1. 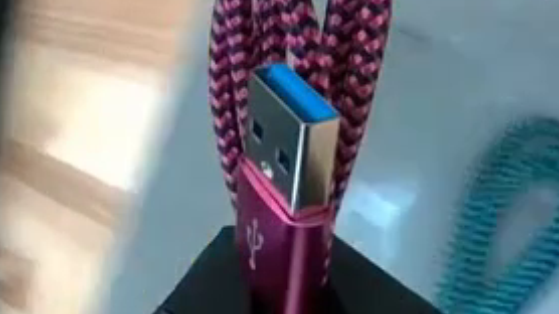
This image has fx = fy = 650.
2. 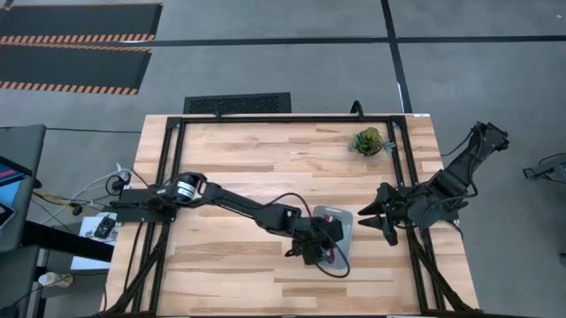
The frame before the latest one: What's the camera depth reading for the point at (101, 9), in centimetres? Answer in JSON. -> {"answer_cm": 29.2}
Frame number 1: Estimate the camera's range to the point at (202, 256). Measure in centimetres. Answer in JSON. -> {"answer_cm": 9.4}
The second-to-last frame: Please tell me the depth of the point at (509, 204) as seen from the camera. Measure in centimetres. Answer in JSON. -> {"answer_cm": 17.9}
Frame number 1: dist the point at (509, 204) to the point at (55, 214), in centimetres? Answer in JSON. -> {"answer_cm": 21.7}
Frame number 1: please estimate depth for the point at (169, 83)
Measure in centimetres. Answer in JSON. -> {"answer_cm": 26.2}
